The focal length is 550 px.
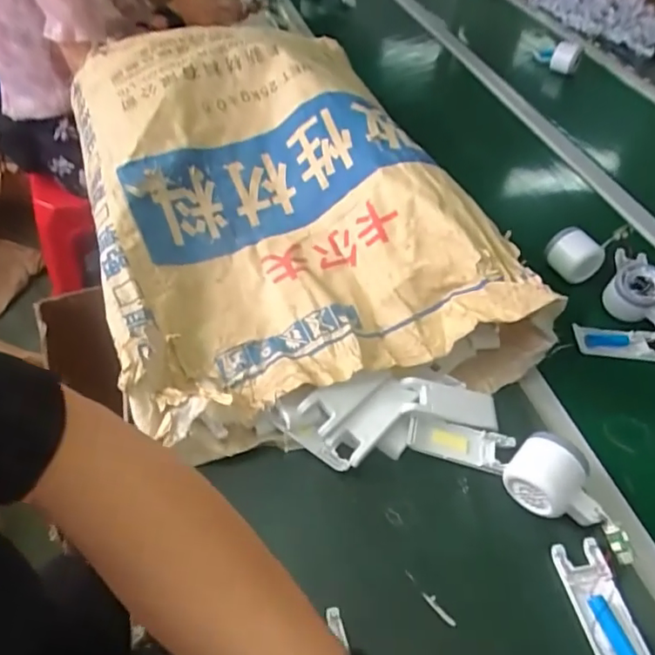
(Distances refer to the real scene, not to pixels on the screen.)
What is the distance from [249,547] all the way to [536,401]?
0.425m

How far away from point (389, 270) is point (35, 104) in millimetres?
1024

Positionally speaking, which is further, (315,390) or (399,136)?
(399,136)

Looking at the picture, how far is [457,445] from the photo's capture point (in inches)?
21.29

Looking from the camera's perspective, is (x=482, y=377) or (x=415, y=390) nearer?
(x=415, y=390)

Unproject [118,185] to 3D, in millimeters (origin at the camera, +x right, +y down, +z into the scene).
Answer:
(-252, -171, 666)

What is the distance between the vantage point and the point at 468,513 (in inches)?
19.95

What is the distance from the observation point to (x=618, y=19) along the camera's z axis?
152.5 cm

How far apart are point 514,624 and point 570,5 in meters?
1.708

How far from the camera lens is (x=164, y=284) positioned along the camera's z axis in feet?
2.000

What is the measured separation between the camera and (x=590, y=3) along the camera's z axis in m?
1.558

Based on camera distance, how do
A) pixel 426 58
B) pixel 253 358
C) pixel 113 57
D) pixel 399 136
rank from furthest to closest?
1. pixel 426 58
2. pixel 113 57
3. pixel 399 136
4. pixel 253 358

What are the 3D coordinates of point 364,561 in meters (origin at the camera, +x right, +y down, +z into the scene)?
(0.031, 0.197, 0.467)

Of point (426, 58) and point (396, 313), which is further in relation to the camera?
point (426, 58)

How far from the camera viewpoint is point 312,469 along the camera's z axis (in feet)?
1.716

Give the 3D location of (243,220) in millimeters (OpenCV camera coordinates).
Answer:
(-107, -136, 706)

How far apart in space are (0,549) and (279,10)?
1811 mm

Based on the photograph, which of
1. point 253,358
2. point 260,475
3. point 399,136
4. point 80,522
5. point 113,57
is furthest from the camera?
point 113,57

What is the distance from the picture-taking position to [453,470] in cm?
52.9

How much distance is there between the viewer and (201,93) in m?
0.803

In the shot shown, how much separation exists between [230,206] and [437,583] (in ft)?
1.624

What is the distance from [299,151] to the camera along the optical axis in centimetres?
71.4

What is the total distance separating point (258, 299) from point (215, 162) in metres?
0.223
